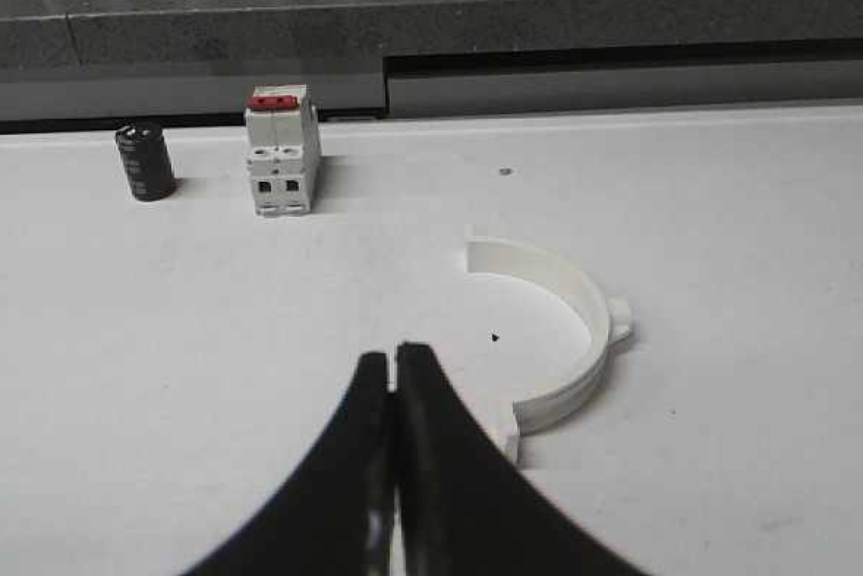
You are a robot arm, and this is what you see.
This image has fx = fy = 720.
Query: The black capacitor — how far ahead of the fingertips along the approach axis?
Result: That'd be 0.354 meters.
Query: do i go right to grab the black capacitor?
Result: Nope
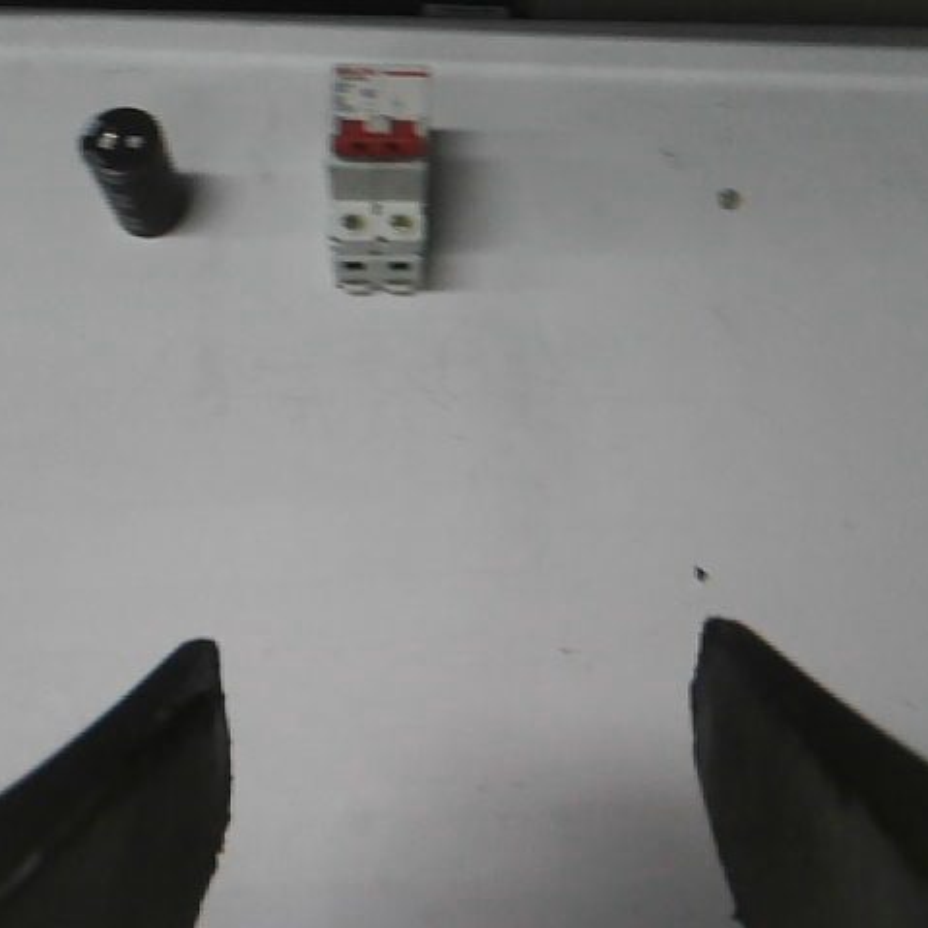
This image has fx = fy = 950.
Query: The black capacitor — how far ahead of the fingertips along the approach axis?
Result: That'd be 0.269 meters.
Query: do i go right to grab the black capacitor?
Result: Nope
